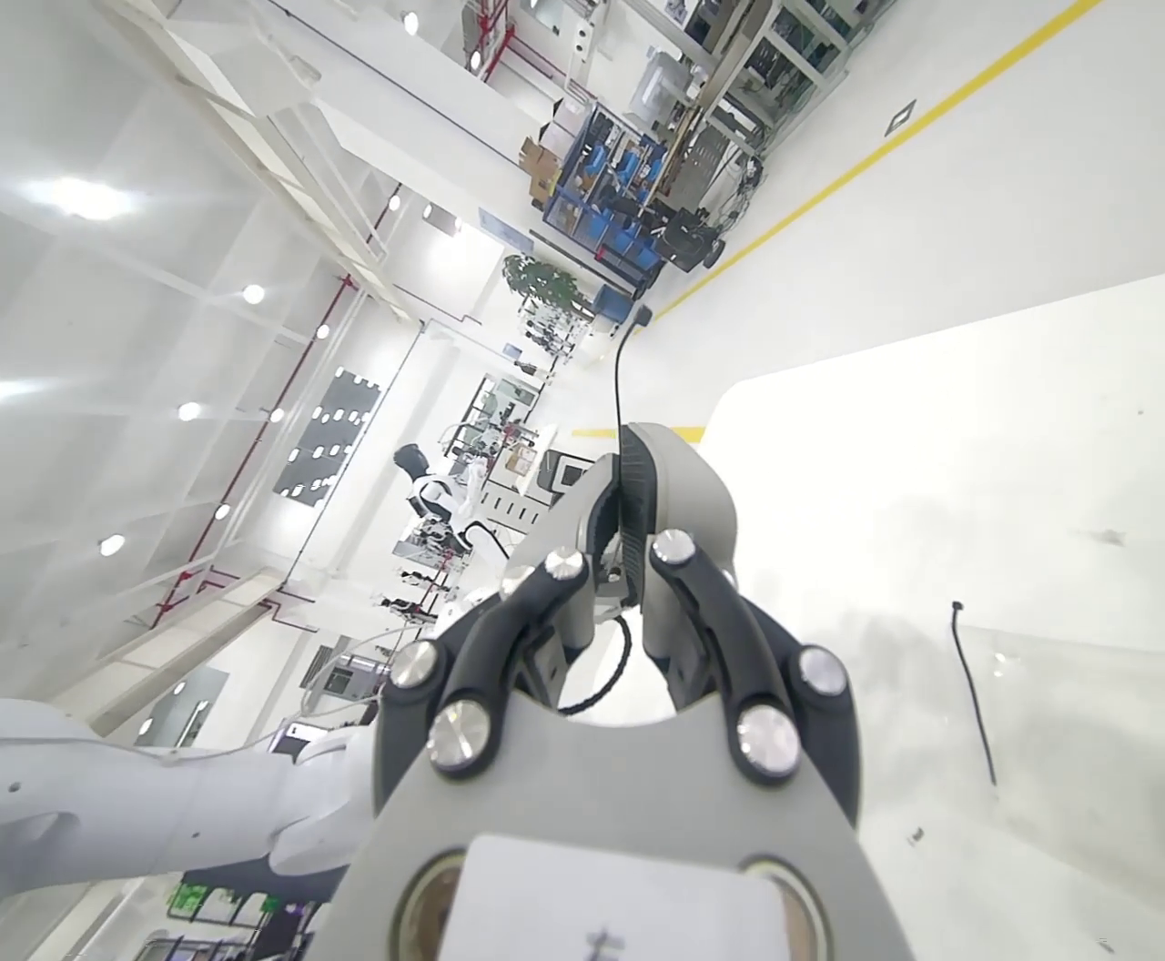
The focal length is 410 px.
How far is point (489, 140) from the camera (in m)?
4.22
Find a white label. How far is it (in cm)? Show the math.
Location: (617, 901)
Opposite edges: (454, 898), (784, 898)
Span in pixels = 784 − 454 = 330 px
Actual span ≈ 3.5 cm
Distance = focal length × actual span ÷ span in pixels = 410 × 3.5 ÷ 330 = 4.3 cm
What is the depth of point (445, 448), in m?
6.16
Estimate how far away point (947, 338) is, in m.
0.38
